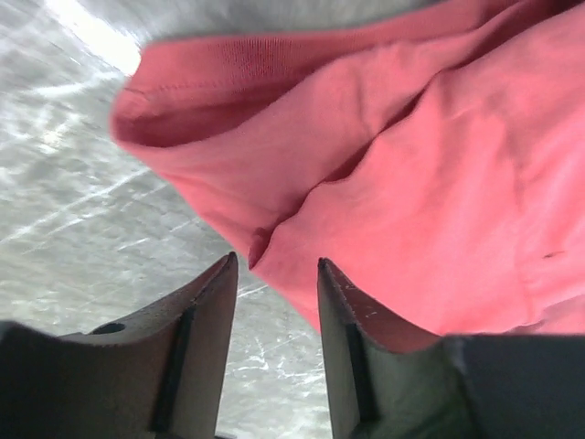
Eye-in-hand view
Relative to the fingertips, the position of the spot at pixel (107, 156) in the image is higher.
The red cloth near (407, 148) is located 8.8 cm from the end effector's fingertips.
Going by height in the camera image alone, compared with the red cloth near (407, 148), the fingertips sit lower.
